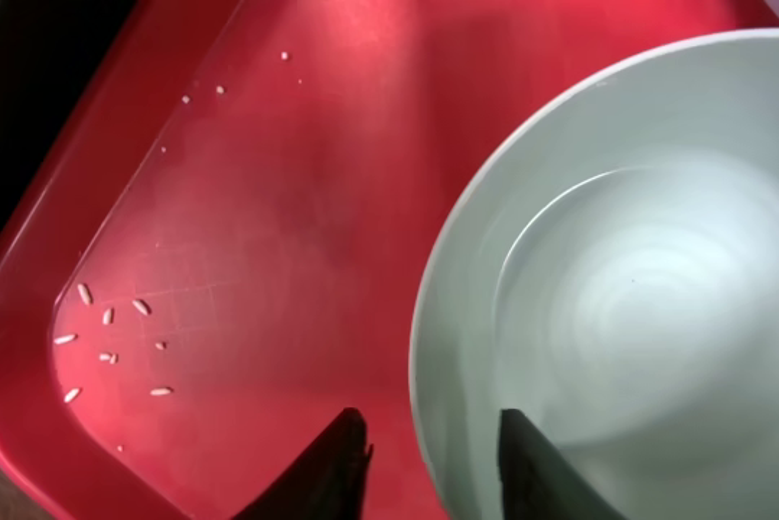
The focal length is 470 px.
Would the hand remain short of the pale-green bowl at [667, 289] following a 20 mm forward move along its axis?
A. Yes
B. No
A. Yes
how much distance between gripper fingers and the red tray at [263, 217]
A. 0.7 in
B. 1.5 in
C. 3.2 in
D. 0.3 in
C. 3.2 in
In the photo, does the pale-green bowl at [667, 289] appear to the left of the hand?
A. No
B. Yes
A. No
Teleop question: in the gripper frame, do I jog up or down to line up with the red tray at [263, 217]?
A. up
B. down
A. up
